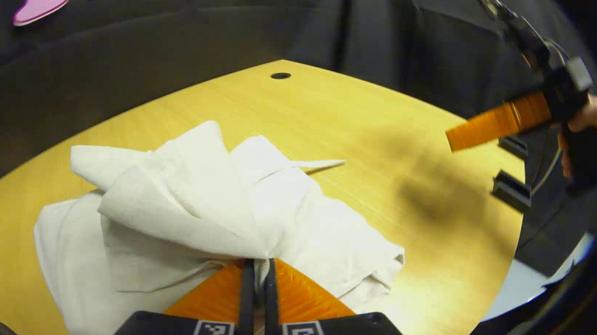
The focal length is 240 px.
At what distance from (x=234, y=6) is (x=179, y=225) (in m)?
0.576

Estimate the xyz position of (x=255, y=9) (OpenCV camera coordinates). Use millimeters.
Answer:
(-93, -465, 471)

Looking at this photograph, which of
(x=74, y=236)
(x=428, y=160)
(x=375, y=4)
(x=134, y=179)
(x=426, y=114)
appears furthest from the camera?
(x=375, y=4)

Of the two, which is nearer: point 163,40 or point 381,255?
point 381,255

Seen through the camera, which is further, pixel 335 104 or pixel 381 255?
pixel 335 104

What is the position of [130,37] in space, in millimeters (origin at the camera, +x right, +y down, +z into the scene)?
(-322, -296, 305)

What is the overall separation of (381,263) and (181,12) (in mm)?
584

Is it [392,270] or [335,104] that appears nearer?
[392,270]

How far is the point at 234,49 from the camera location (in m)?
0.532

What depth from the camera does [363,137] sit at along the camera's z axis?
0.352m

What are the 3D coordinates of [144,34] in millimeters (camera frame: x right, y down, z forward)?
(-300, -308, 323)

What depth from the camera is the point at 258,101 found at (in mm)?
441

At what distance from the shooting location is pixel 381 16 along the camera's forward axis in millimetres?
584

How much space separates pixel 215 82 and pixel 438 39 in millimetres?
766

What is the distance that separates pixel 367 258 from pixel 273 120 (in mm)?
290

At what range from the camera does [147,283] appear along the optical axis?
5.23 inches

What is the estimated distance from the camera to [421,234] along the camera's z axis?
0.717 ft

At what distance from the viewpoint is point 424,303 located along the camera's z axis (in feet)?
0.515

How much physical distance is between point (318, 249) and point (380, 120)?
30.4 cm

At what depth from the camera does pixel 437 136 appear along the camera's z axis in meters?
0.360

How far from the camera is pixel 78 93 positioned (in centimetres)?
29.5

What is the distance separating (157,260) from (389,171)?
281mm

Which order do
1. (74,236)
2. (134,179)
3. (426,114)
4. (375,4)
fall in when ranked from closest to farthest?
(134,179) → (74,236) → (426,114) → (375,4)
